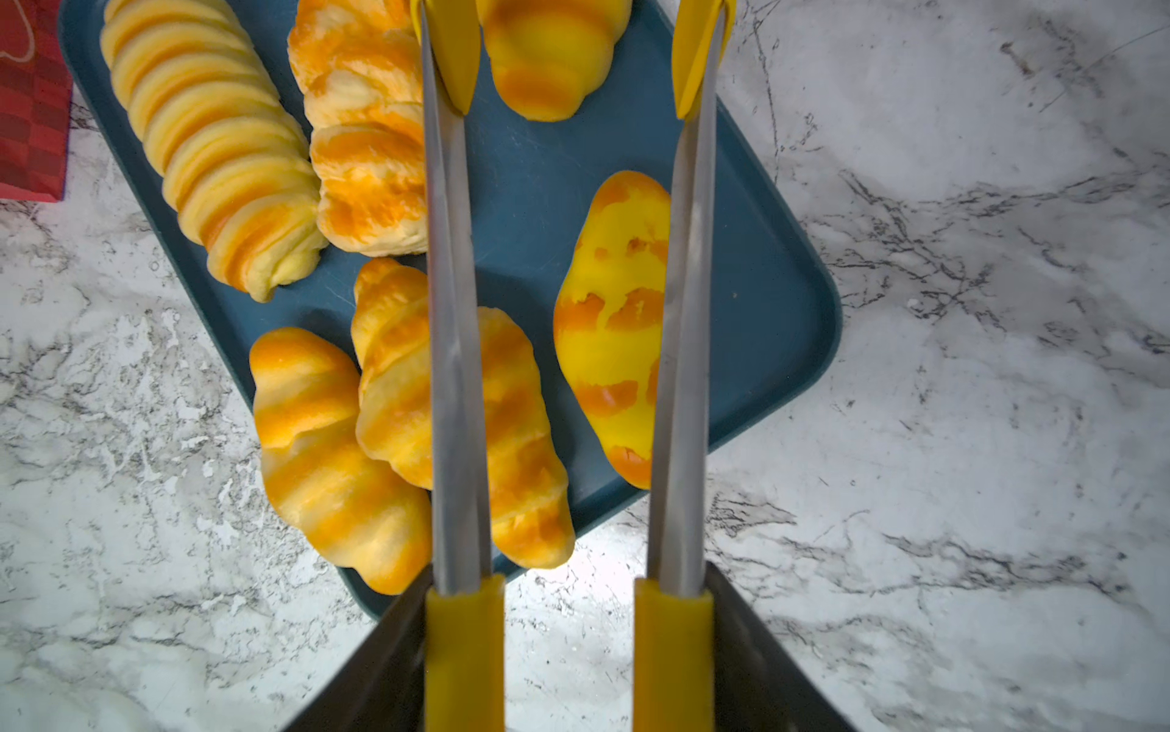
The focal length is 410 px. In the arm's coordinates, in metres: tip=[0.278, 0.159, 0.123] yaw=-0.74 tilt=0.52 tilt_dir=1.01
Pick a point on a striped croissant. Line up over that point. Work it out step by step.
Striped croissant: pixel (534, 535)
Spot straight below the gripper: (594, 475)
Offset right in the picture ≈ -0.025 m
Offset up in the picture ≈ -0.017 m
Picture right, in the arm's axes = (cos(yaw), sin(yaw)) = (cos(-0.74), sin(-0.74)) = (0.738, -0.674)
Picture up, in the arm's axes = (-sin(yaw), cos(yaw)) = (0.674, 0.738)
Move = offset right * picture right + offset up * picture up = -0.025 * (0.738, -0.674) + (-0.017) * (0.674, 0.738) = (-0.030, 0.004) m
Goal = tip + move = (0.278, 0.159) + (-0.030, 0.004) = (0.248, 0.163) m
Length of the move = sqrt((-0.030)^2 + 0.004^2) = 0.030 m
Already lined up (within 0.02 m)? 0.030 >= 0.02, so no
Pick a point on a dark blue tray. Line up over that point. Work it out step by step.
Dark blue tray: pixel (538, 169)
Spot straight below the gripper: (594, 475)
Offset right in the picture ≈ -0.030 m
Offset up in the picture ≈ 0.142 m
Picture right, in the arm's axes = (cos(yaw), sin(yaw)) = (cos(-0.74), sin(-0.74)) = (0.738, -0.674)
Picture up, in the arm's axes = (-sin(yaw), cos(yaw)) = (0.674, 0.738)
Move = offset right * picture right + offset up * picture up = -0.030 * (0.738, -0.674) + 0.142 * (0.674, 0.738) = (0.074, 0.125) m
Goal = tip + move = (0.278, 0.159) + (0.074, 0.125) = (0.352, 0.284) m
Length of the move = sqrt(0.074^2 + 0.125^2) = 0.145 m
Already lined up (within 0.02 m)? 0.145 >= 0.02, so no
